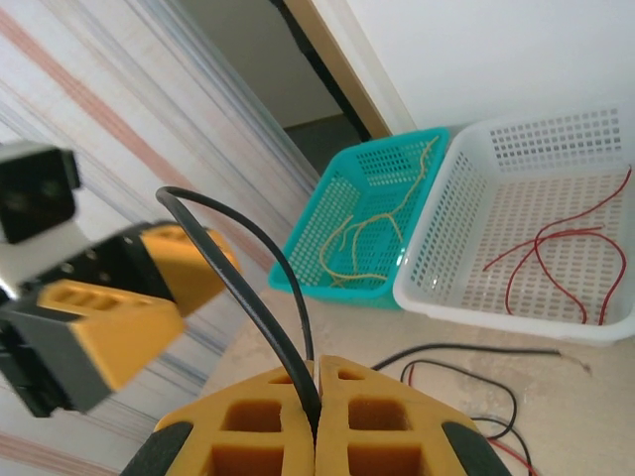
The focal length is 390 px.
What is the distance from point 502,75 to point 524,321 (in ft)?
1.438

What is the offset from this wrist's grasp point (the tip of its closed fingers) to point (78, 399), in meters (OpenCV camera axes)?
(-0.107, 0.040, 0.081)

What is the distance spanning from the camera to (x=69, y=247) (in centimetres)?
21.5

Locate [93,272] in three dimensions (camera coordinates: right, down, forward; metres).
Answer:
(-0.123, 0.020, 0.215)

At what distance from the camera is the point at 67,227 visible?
0.215 m

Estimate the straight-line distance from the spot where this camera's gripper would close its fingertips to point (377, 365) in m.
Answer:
0.505

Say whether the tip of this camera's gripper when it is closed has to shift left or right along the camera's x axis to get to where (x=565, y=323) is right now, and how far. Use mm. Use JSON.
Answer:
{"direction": "right", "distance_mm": 235}

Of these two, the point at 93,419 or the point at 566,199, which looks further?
the point at 93,419

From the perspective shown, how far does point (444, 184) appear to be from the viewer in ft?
1.961

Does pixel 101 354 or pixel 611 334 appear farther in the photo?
pixel 611 334

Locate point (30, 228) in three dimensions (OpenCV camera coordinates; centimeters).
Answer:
(-14.3, -0.4, 19.5)

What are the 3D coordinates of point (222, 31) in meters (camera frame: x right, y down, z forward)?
(-0.684, -1.514, 2.875)

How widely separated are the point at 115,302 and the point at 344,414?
0.141 m

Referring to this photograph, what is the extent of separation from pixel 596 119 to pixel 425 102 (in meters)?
0.309

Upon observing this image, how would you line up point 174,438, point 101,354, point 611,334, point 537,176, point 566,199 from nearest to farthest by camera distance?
point 174,438 → point 101,354 → point 611,334 → point 566,199 → point 537,176

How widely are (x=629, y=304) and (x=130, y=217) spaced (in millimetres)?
774

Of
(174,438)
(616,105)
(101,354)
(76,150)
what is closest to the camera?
(174,438)

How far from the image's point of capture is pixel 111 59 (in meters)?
0.711

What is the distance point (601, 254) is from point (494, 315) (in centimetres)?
19.4

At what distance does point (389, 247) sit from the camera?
714mm

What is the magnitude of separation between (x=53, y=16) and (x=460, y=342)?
2.709 feet

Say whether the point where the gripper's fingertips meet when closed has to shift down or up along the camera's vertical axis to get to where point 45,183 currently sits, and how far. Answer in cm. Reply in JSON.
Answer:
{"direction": "up", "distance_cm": 6.0}

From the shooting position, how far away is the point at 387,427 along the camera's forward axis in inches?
2.87

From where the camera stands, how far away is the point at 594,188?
1.790 feet

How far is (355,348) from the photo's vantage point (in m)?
0.623

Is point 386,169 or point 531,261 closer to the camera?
point 531,261

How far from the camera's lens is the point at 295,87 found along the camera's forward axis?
303.7 centimetres
